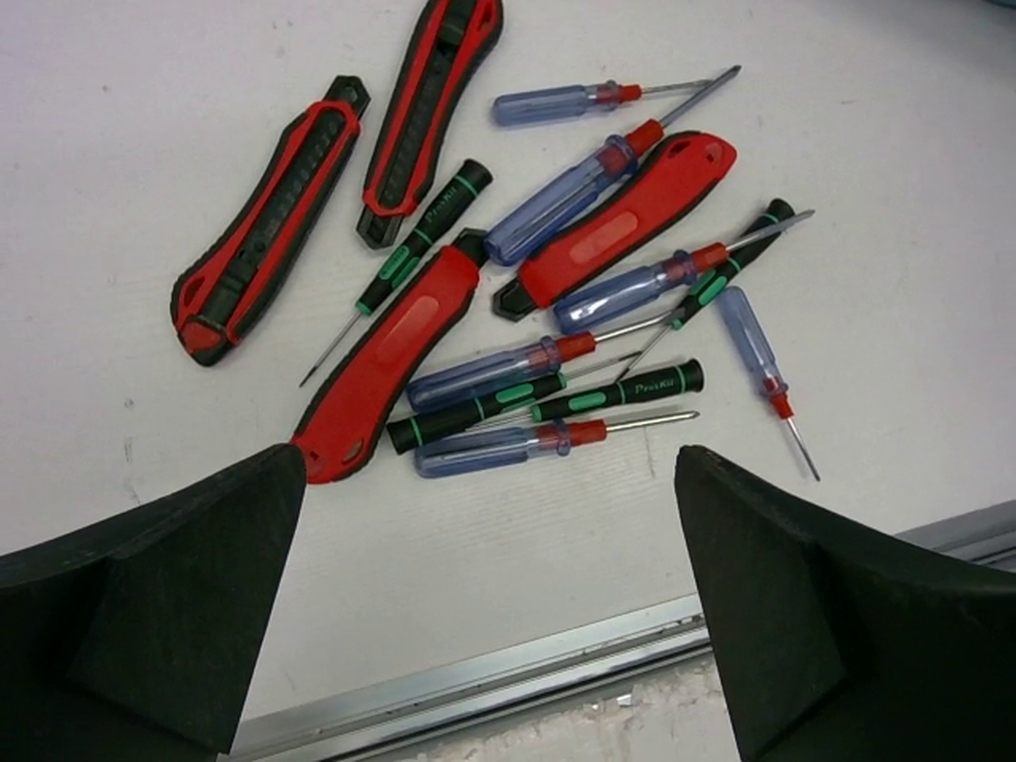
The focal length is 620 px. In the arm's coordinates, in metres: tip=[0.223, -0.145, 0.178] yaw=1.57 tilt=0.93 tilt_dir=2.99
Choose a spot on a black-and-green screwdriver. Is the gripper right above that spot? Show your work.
Black-and-green screwdriver: pixel (446, 210)
Where the gripper would land: (435, 432)
Error right in the picture ≈ 0.006 m
Error up in the picture ≈ 0.113 m
Picture right, in the arm's axes = (cos(yaw), sin(yaw)) = (cos(1.57), sin(1.57)) = (0.001, 1.000)
Picture up, in the arm's axes = (-sin(yaw), cos(yaw)) = (-1.000, 0.001)
Move = error right × picture right + error up × picture up = 0.006 × (0.001, 1.000) + 0.113 × (-1.000, 0.001) = (-0.113, 0.006) m
Target = tip + move = (0.223, -0.145) + (-0.113, 0.006) = (0.110, -0.139) m
Length of the move = √((-0.113)² + 0.006²) = 0.113 m
Lined up (within 0.02 m)? 0.113 ≥ 0.02, so no
